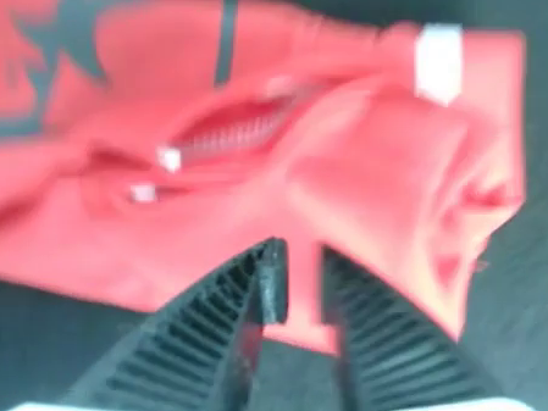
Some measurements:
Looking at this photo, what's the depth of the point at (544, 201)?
19.1 cm
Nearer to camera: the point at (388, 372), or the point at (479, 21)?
the point at (388, 372)
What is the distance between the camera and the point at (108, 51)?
17.2 cm
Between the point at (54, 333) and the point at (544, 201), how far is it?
17.9 cm
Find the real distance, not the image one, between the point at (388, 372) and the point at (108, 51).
13.1 cm
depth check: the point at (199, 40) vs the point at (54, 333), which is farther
the point at (54, 333)
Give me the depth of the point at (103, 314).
20.1 cm
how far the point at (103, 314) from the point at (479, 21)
16.6 cm
